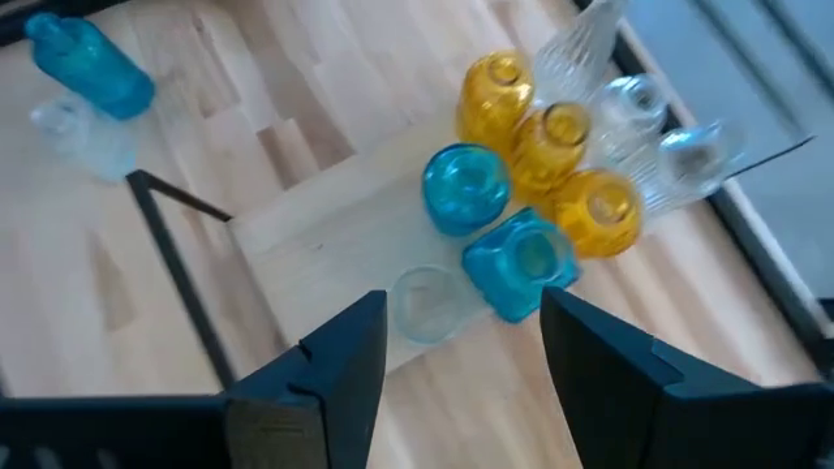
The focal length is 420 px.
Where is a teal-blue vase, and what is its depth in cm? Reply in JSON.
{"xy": [76, 56], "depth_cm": 37.9}
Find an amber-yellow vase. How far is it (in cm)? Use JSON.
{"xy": [594, 207], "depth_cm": 31.2}
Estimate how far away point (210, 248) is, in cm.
43.8
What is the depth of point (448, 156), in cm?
32.4
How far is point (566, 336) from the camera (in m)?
0.09
